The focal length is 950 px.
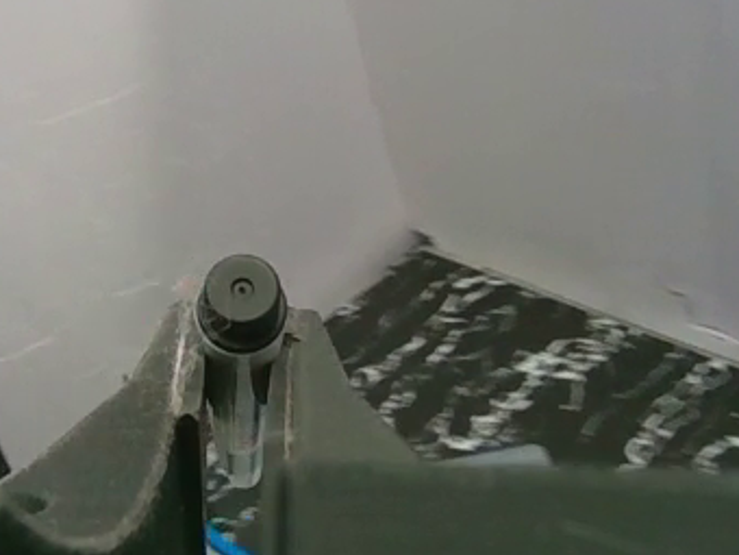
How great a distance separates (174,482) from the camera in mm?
80

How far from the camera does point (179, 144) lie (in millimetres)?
915

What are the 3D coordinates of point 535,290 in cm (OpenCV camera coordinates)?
(17.1, 1.2, 100.3)

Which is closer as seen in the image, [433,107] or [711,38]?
[711,38]

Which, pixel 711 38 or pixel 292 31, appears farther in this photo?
pixel 292 31

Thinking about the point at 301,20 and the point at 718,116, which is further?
the point at 301,20

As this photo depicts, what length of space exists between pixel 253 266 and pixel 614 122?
76.9 cm

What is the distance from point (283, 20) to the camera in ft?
3.132

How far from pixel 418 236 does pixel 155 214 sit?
362 mm

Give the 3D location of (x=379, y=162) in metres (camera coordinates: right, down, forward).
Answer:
(0.009, -0.135, 1.101)

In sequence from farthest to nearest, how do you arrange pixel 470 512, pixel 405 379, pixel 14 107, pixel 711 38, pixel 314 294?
pixel 314 294
pixel 405 379
pixel 14 107
pixel 711 38
pixel 470 512

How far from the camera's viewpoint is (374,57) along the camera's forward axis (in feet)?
3.385

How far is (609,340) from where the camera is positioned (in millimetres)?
913

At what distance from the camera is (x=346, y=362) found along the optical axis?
977 mm

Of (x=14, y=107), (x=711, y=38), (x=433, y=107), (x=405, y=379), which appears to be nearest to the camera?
(x=711, y=38)

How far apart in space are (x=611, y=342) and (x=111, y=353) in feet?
1.593

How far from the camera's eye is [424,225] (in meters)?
1.136

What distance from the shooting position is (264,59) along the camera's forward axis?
0.952 metres

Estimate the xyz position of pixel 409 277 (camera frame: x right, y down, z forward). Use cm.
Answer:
(4.3, -0.1, 107.3)

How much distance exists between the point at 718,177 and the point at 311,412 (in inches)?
29.98

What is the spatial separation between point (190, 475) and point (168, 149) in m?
0.856

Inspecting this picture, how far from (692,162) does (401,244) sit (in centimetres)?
42.2

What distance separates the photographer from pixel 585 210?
92.8cm
